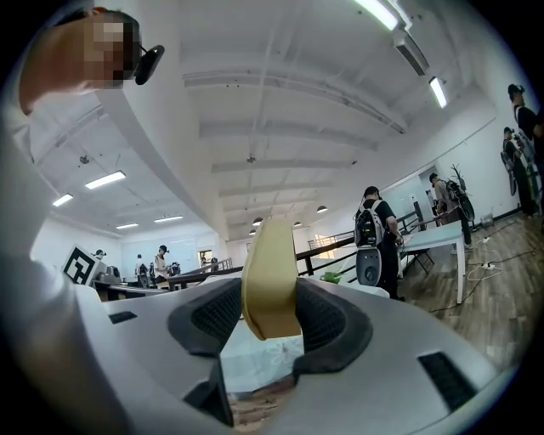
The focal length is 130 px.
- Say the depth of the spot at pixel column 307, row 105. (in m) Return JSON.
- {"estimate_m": 2.14}
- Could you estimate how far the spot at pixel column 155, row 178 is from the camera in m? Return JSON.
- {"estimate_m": 3.12}
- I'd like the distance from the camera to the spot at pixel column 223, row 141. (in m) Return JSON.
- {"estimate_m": 2.73}
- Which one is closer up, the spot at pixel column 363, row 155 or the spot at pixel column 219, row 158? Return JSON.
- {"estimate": "spot at pixel column 219, row 158"}
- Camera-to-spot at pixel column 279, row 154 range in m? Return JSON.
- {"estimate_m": 3.66}
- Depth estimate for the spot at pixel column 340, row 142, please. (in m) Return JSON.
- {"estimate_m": 3.15}
